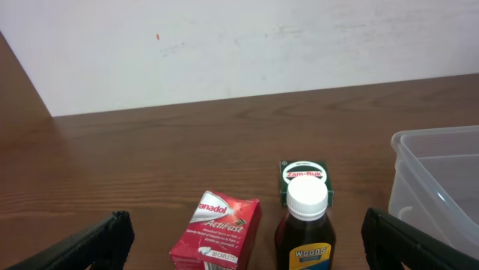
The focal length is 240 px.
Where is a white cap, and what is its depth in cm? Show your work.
Pixel: (307, 195)
Opposite edges: (307, 175), (307, 220)
Size in pixels = 220 - 175 = 45 px
Physical size ~ 3.4 cm
Distance = focal length * physical size / size in pixels = 240 * 3.4 / 45 = 18.1 cm
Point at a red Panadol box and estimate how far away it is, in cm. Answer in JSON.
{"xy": [213, 247], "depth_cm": 23.5}
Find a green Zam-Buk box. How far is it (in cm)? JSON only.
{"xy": [293, 169], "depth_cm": 32.8}
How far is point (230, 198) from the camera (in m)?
0.286
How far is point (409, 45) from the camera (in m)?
0.538
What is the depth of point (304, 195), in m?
0.178
